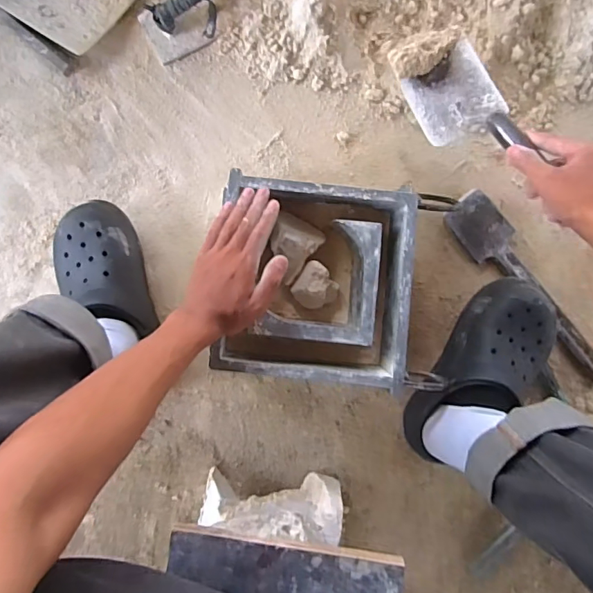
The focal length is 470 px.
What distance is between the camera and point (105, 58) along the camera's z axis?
680 mm

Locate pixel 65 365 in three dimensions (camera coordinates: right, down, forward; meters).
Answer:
(-0.225, 0.065, 0.458)

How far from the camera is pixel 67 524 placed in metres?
0.31

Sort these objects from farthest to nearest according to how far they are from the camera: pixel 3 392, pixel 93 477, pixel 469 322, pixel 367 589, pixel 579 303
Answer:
pixel 579 303, pixel 469 322, pixel 367 589, pixel 3 392, pixel 93 477

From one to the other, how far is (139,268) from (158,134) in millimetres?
210

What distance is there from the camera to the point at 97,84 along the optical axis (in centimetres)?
68.0

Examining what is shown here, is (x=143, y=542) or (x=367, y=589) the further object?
(x=143, y=542)

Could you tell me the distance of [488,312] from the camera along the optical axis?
0.65 meters

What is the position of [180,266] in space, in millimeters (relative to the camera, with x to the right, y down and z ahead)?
(-166, -46, 664)

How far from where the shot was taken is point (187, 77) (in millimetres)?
688

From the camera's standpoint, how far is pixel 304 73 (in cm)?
68.2

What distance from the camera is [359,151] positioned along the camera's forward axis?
2.279ft

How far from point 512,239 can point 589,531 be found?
39.8cm

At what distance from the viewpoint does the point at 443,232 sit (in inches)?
27.42

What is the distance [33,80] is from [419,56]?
1.869 ft

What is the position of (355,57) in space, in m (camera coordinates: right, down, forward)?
(0.088, -0.360, 0.673)

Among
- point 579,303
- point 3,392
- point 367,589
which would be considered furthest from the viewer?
point 579,303

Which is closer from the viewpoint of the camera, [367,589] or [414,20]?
[367,589]

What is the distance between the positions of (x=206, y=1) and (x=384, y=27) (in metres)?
0.27

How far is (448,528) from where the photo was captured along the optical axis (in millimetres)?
726

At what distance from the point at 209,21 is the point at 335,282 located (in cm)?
44.2

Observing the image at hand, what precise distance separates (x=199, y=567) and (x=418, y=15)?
788 mm

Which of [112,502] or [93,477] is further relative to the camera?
[112,502]
